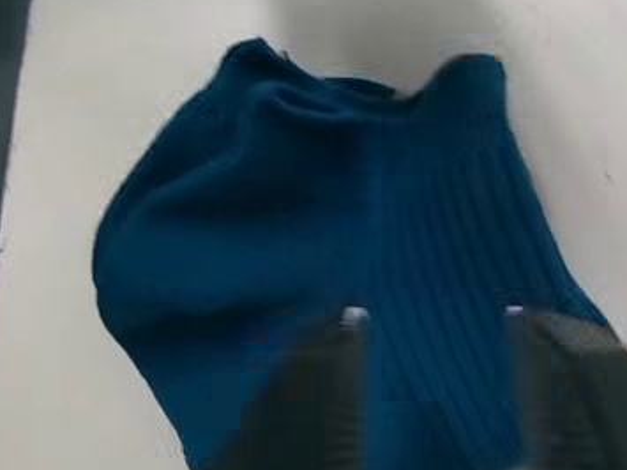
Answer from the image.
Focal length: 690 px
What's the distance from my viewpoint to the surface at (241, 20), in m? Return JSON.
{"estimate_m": 0.235}
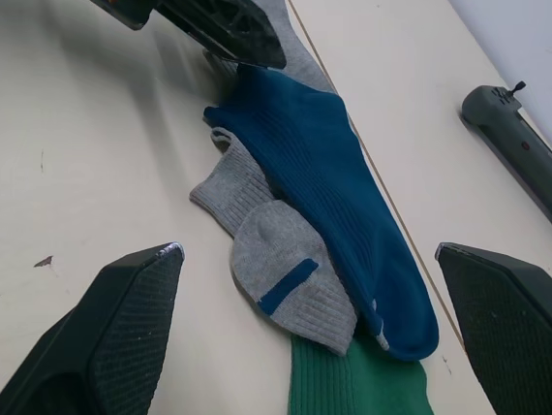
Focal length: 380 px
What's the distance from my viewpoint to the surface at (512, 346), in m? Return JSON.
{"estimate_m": 0.071}
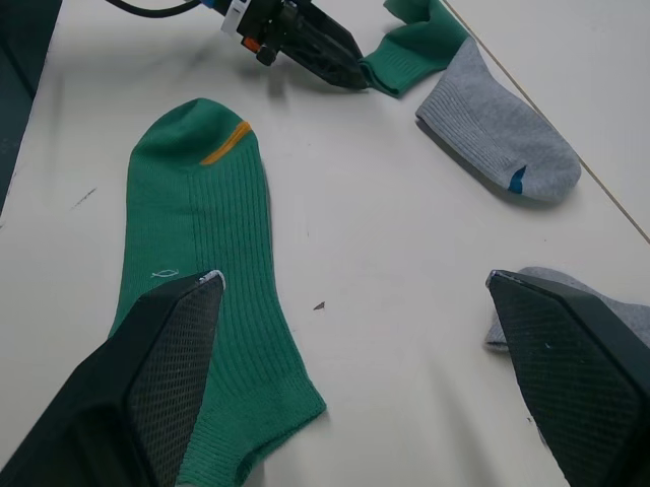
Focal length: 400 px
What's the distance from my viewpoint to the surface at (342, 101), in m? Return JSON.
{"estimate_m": 0.304}
